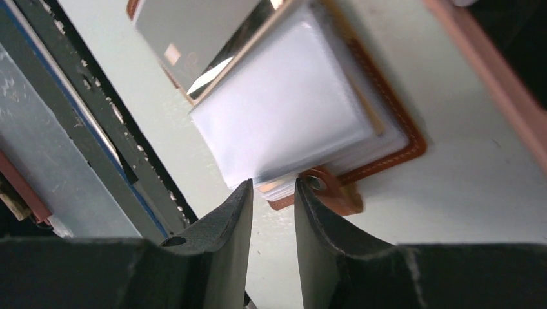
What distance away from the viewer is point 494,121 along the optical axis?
103 millimetres

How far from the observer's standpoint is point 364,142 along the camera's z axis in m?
0.114

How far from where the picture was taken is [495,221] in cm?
12.1

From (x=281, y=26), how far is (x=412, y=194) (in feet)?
0.324

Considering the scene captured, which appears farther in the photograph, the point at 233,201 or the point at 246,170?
the point at 246,170

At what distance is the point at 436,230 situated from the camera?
0.455ft

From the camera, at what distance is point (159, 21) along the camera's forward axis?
14.8 centimetres

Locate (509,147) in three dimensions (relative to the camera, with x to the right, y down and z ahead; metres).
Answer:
(0.089, -0.003, 0.105)

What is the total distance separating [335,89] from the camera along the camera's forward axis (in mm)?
109

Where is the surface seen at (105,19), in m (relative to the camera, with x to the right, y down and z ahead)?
(-0.116, -0.092, 0.188)

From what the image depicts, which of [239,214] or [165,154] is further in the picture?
[165,154]

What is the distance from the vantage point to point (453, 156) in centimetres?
11.7

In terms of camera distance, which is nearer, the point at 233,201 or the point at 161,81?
the point at 233,201

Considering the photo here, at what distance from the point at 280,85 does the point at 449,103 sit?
0.223ft

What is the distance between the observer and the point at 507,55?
8.5cm

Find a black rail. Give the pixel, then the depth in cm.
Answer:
(108, 118), 25.0 cm

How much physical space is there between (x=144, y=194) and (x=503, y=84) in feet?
0.967

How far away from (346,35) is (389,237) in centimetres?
11.0
